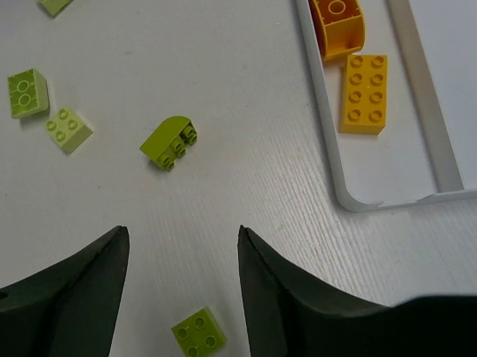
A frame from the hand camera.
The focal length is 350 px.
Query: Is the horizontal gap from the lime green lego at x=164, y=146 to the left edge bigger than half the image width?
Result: no
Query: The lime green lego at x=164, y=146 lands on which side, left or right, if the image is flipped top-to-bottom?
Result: left
